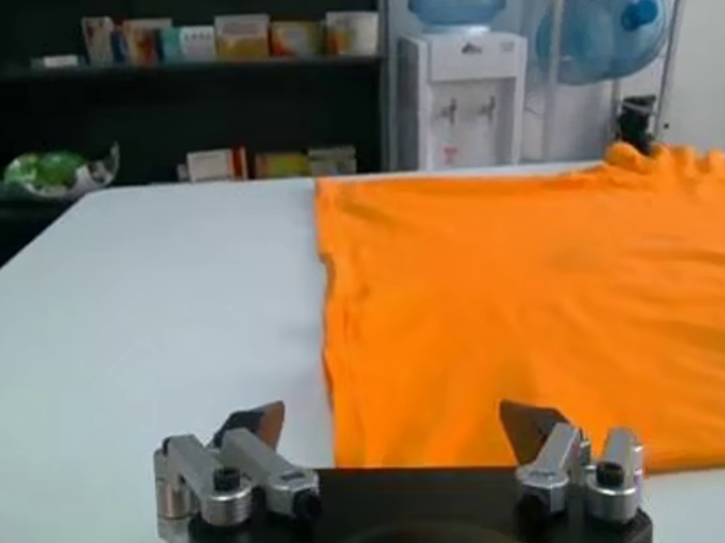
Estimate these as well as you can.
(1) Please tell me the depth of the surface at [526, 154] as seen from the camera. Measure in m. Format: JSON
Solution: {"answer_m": 1.95}
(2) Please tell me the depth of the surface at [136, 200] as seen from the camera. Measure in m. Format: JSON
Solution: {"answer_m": 0.61}
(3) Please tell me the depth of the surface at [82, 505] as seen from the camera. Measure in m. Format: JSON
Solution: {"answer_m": 0.24}
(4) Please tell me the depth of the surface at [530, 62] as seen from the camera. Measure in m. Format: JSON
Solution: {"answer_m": 1.75}
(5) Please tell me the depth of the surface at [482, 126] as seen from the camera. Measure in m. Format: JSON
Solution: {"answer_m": 1.59}
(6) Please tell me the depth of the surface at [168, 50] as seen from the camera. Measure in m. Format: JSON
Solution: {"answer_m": 1.67}
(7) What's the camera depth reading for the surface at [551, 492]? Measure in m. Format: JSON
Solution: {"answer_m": 0.15}
